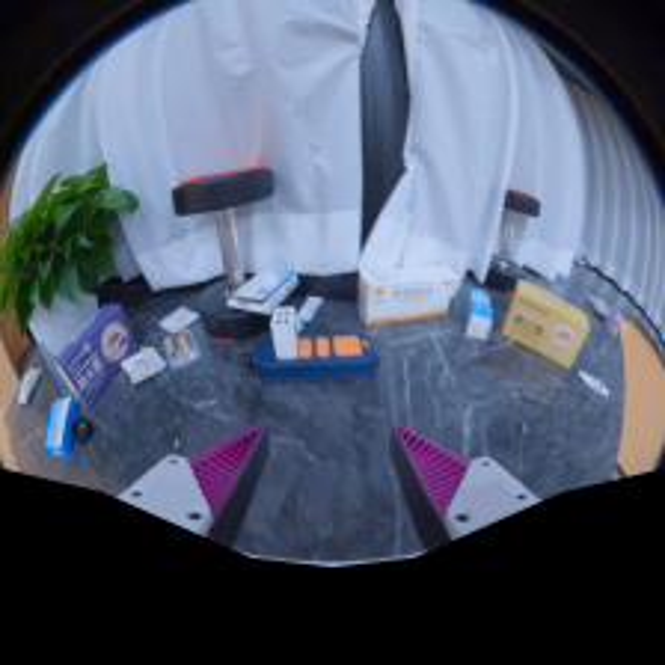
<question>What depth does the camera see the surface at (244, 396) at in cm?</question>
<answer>32.1cm.</answer>
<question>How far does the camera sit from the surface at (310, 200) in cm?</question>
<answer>39.1cm.</answer>
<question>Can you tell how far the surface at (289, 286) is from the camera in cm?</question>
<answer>42.3cm.</answer>
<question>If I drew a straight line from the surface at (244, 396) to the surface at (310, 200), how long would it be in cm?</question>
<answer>32.0cm.</answer>
